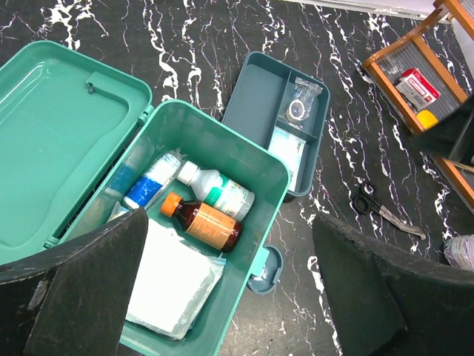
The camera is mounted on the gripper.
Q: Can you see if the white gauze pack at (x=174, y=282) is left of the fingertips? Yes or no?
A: yes
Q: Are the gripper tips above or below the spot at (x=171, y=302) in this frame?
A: above
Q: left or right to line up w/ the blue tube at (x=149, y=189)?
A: left
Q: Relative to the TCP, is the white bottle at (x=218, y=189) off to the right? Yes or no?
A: no
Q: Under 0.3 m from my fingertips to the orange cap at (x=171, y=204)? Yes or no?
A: yes
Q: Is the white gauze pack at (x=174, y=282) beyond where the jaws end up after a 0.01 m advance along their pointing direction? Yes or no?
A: yes
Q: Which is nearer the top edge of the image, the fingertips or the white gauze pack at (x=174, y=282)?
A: the fingertips
